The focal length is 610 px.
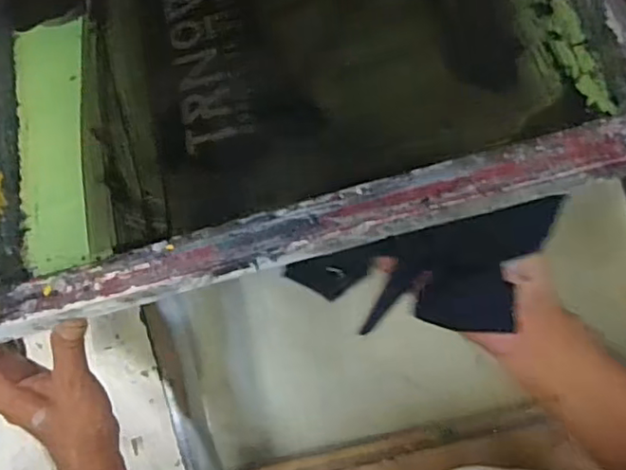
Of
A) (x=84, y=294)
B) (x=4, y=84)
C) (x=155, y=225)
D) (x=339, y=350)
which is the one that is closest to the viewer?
(x=84, y=294)

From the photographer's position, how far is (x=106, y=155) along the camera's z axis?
1.558 ft

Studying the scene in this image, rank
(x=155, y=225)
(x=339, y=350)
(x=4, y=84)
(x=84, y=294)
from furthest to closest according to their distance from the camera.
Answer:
(x=339, y=350) → (x=4, y=84) → (x=155, y=225) → (x=84, y=294)

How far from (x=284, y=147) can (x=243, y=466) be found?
1.095 feet

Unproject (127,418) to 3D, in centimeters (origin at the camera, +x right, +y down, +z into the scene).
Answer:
(-17.9, 17.7, 59.2)

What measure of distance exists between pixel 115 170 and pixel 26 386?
169 mm

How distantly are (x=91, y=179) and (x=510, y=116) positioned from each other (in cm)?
31.3

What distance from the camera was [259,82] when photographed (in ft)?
1.574

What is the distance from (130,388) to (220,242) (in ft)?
0.869

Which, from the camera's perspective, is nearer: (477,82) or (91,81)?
(477,82)

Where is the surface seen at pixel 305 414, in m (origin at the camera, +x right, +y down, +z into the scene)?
(-0.007, 0.177, 0.604)

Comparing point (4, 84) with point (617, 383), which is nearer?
point (617, 383)

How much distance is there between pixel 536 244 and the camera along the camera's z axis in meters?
0.414

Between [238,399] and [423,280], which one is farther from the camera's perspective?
[238,399]

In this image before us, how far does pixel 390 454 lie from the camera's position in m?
0.577

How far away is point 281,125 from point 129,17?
17.9cm

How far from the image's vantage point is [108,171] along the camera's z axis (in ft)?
1.543

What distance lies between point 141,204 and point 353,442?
1.027 feet

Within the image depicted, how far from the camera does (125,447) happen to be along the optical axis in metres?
0.587

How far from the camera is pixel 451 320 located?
0.418m

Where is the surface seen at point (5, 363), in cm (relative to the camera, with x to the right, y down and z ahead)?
(-22.2, 9.3, 44.1)

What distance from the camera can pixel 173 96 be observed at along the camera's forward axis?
1.591ft

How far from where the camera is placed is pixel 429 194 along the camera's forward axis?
386mm
